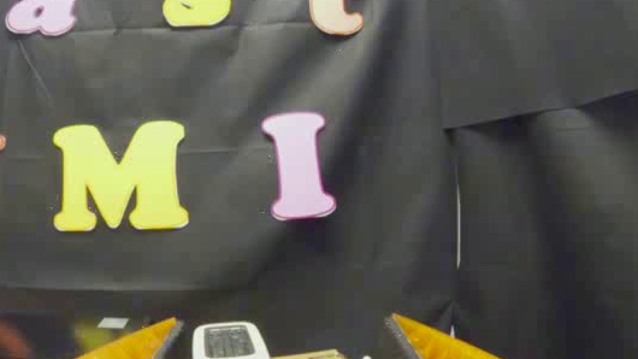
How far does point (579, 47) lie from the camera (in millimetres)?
664

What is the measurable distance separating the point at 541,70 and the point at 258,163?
75.6 cm

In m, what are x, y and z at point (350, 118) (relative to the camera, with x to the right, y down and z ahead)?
(0.088, -0.185, 1.028)

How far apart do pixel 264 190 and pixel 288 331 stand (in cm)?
43.6

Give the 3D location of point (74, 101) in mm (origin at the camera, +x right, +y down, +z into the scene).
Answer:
(-629, -230, 834)

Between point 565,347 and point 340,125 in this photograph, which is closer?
point 565,347

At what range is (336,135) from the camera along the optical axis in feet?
3.320

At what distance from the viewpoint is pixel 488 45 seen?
924 millimetres

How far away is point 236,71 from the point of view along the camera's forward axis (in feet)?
3.196

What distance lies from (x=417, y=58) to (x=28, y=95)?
1.132 m

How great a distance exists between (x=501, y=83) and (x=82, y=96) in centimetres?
109.1

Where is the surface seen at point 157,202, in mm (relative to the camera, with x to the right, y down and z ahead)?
(-397, 67, 888)

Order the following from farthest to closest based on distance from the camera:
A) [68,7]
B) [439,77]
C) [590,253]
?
[439,77]
[68,7]
[590,253]

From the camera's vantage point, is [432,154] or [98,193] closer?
[98,193]

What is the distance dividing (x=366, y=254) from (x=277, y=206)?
0.291 metres

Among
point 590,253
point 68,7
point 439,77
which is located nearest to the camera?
point 590,253

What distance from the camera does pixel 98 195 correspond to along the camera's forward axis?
0.841 m

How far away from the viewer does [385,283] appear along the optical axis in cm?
104.0

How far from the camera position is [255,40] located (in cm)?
99.2

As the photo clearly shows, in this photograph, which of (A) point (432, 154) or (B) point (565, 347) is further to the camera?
(A) point (432, 154)

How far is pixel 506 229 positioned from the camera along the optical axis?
3.001 feet

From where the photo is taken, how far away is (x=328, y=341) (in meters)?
0.986

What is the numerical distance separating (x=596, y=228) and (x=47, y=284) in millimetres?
1279
